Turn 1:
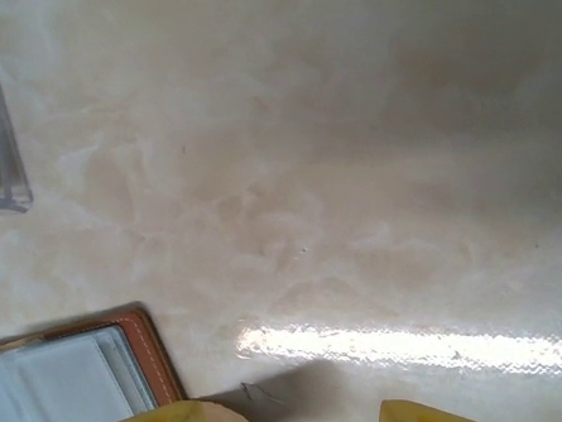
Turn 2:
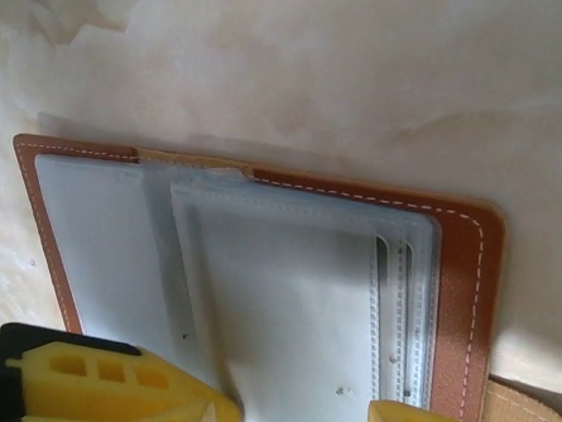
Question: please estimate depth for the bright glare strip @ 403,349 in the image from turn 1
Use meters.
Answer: 0.14m.

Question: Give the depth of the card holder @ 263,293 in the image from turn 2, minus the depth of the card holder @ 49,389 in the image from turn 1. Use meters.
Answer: -0.08m.

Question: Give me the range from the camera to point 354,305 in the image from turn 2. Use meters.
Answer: 0.11m.

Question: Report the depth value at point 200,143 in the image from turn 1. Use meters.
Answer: 0.16m.

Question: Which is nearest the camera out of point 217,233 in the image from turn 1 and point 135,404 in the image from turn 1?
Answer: Point 217,233 in the image from turn 1.

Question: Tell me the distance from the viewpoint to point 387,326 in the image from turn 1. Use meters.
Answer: 0.15m.

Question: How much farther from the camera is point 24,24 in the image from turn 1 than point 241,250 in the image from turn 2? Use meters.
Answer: 0.05m.

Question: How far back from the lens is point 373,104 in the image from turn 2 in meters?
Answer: 0.10m.

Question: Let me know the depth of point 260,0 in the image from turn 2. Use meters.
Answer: 0.11m.

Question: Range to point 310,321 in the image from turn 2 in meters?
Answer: 0.12m.

